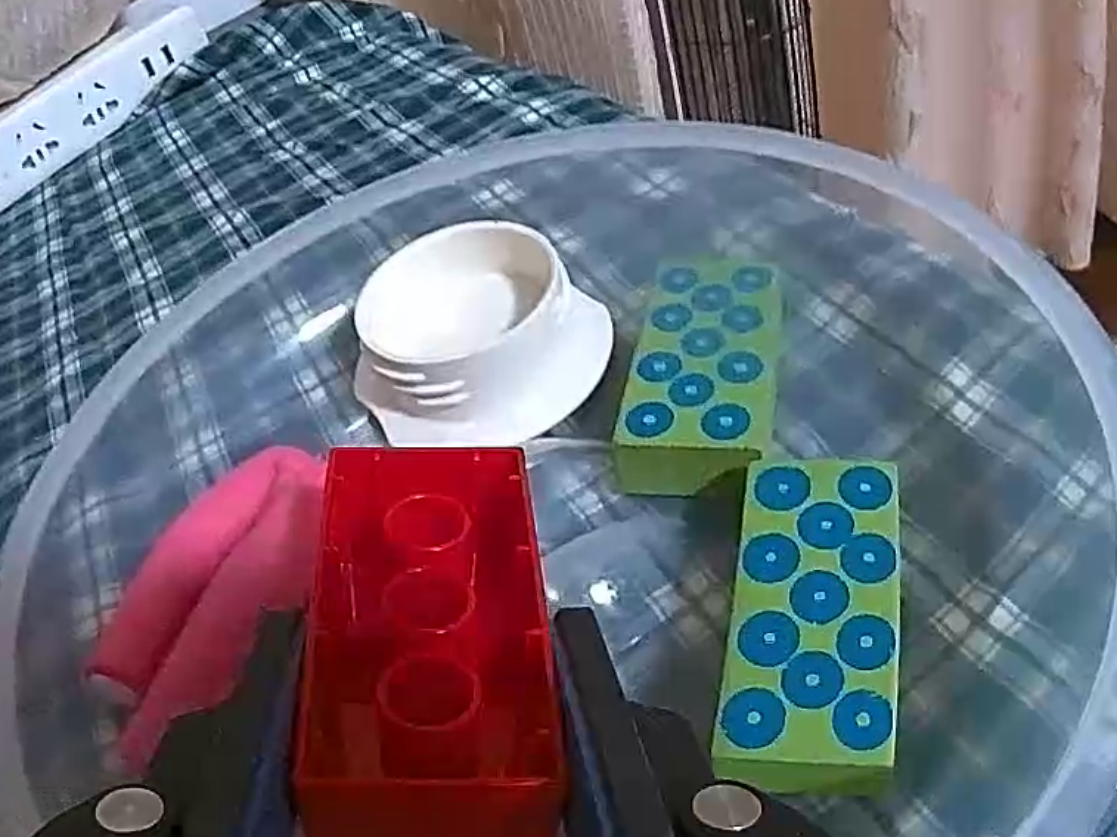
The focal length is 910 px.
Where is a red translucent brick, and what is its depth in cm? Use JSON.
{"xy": [427, 750], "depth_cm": 10.1}
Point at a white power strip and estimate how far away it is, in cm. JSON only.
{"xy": [33, 136], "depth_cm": 44.6}
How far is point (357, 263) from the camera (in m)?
0.244
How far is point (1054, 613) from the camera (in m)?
0.130
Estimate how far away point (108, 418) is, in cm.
21.1
